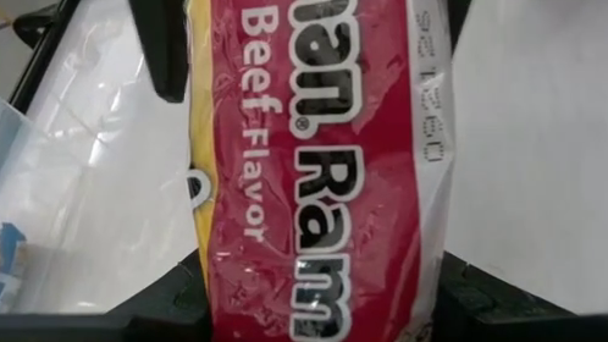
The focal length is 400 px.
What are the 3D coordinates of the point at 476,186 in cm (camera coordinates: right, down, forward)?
(10.1, 0.9, 23.9)

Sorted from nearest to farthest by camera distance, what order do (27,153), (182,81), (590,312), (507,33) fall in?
(182,81) → (590,312) → (507,33) → (27,153)

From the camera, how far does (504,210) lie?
8.92 inches

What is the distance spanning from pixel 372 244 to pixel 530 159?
0.703ft

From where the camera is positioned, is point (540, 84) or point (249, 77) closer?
point (249, 77)

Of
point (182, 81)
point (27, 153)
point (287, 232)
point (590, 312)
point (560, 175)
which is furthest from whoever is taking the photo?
point (27, 153)

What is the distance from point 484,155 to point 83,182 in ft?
1.118

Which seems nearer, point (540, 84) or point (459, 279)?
point (459, 279)

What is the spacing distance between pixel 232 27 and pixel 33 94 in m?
0.539

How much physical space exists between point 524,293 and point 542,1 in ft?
0.956

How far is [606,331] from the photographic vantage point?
39mm

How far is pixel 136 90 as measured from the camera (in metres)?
0.407

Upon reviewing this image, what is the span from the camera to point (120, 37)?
475mm

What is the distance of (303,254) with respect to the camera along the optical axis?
0.060 meters

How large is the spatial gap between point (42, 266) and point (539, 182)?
378mm

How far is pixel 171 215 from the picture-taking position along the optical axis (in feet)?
1.006

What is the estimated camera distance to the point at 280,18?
61 mm

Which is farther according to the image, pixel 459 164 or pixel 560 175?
pixel 459 164

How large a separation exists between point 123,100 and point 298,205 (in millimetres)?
404

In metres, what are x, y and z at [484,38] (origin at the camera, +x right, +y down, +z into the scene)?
(0.127, -0.094, 0.289)

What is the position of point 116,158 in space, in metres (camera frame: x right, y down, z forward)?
(-0.179, -0.012, 0.364)

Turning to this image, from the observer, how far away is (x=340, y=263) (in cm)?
5.9

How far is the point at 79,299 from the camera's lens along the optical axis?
0.295 m
